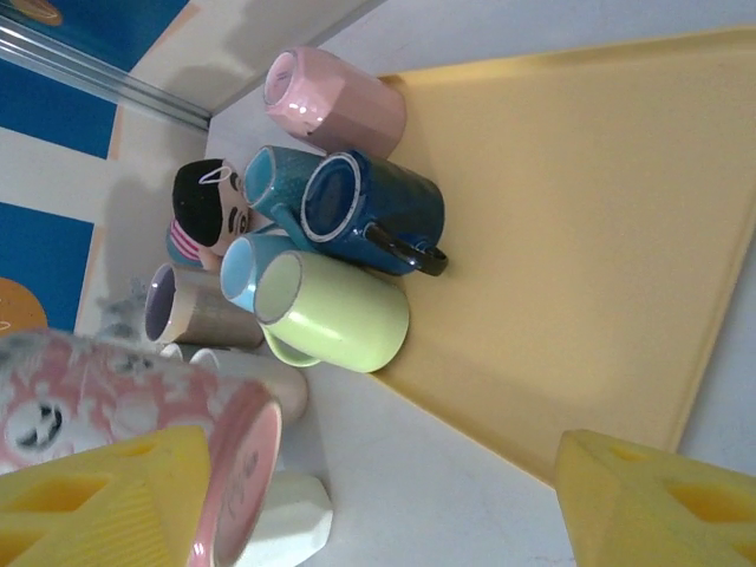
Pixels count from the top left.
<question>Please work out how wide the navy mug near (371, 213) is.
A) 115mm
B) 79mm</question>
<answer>B</answer>
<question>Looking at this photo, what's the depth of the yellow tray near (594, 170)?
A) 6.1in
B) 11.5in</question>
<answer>B</answer>
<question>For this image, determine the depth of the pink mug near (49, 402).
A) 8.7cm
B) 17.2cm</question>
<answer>B</answer>
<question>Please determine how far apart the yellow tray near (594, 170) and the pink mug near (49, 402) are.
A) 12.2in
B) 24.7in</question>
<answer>A</answer>
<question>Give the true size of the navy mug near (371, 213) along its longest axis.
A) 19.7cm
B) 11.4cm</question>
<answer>B</answer>
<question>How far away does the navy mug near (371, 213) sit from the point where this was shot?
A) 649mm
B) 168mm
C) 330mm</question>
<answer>C</answer>
